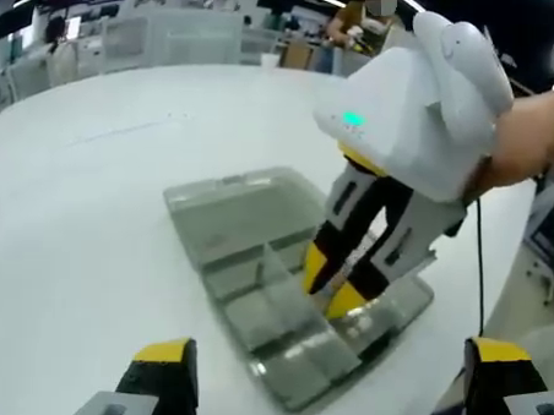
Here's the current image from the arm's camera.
The z-distance from the camera to the surface at (162, 211) is 28.2 centimetres.
The z-distance from the camera to the surface at (244, 396) is 15.2 centimetres.
The z-distance from the camera to the surface at (504, 130) is 9.6 centimetres.
The z-distance from the camera to the surface at (418, 28) is 7.2 centimetres.
